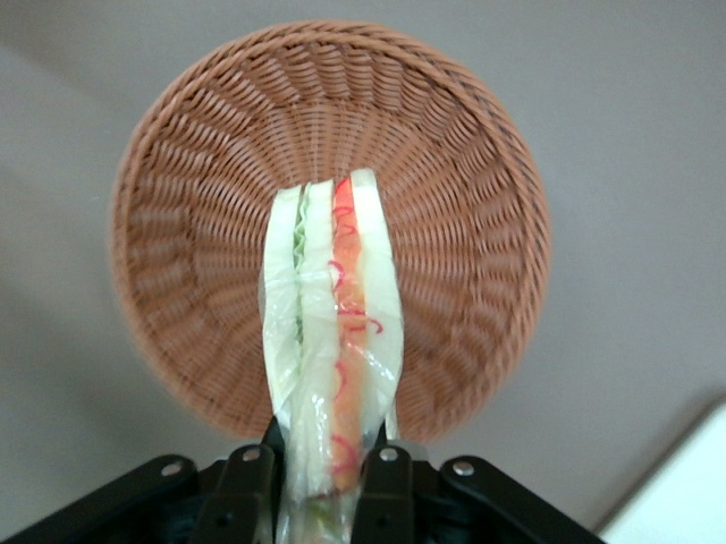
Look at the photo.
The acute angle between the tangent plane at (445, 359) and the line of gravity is 34 deg.
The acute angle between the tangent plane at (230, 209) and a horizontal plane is 5 deg.
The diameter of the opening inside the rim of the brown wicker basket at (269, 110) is 0.268 m.
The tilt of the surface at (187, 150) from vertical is 30 deg.
